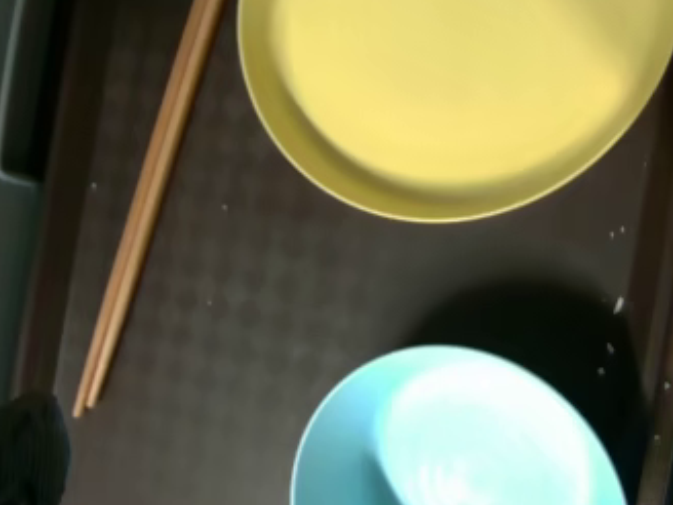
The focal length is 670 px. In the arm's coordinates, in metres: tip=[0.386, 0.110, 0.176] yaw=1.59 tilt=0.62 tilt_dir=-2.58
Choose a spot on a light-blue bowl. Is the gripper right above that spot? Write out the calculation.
Light-blue bowl: at (458, 481)
Where the gripper would land: (545, 335)
Error right in the picture ~ -0.035 m
Error up in the picture ~ -0.059 m
Picture right, in the arm's axes = (cos(yaw), sin(yaw)) = (cos(1.59), sin(1.59)) = (-0.019, 1.000)
Picture up, in the arm's axes = (-sin(yaw), cos(yaw)) = (-1.000, -0.019)
Move = error right * picture right + error up * picture up = -0.035 * (-0.019, 1.000) + (-0.059) * (-1.000, -0.019) = (0.060, -0.034) m
New position = tip + move = (0.386, 0.110) + (0.060, -0.034) = (0.446, 0.076) m
Distance to move = sqrt(0.060**2 + (-0.034)**2) = 0.069 m
Lined up (within 0.02 m)? 0.069 >= 0.02, so no
